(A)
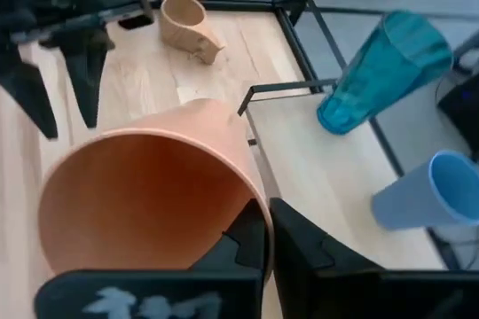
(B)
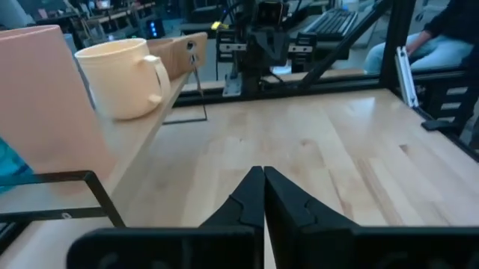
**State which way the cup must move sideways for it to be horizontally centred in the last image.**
Right

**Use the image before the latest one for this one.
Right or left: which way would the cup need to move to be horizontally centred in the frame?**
Left

